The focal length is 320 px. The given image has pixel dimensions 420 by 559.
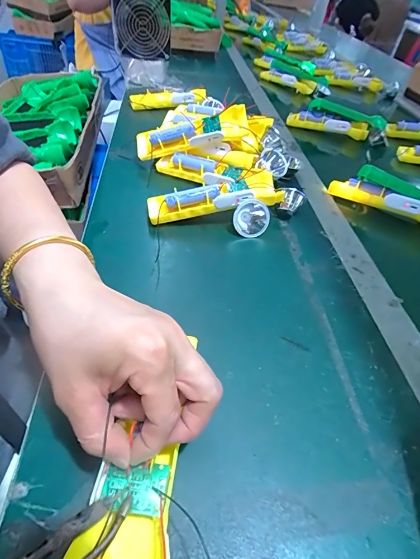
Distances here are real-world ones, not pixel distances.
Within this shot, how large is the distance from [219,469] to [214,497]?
0.055ft

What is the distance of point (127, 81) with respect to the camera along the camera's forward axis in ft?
2.380

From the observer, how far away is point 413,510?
0.214 m

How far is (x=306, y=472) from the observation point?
0.728 feet

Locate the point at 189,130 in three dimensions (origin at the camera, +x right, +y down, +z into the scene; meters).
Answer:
(-0.029, -0.208, 0.452)

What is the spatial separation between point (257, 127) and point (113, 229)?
0.848 feet

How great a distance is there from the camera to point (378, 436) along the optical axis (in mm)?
246

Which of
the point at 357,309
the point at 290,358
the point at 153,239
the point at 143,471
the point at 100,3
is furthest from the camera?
the point at 100,3

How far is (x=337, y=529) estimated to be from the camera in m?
0.202

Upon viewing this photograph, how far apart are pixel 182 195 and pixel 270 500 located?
0.311 m

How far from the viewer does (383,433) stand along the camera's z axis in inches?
9.75

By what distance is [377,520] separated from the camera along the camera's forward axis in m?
0.207

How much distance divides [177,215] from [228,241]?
2.76 inches

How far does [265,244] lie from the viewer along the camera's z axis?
402mm

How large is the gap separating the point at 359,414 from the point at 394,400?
0.116 feet

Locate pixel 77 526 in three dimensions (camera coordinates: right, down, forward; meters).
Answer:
(-0.062, 0.115, 0.151)

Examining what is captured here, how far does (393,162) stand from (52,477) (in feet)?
2.363

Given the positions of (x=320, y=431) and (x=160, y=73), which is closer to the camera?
(x=320, y=431)

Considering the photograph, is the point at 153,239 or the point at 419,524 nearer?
the point at 419,524

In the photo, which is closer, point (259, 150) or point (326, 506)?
point (326, 506)

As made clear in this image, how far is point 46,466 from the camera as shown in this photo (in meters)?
0.210

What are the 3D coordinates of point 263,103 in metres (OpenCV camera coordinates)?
(0.130, -0.423, 0.779)

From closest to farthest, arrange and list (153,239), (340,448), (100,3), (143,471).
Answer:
1. (143,471)
2. (340,448)
3. (153,239)
4. (100,3)
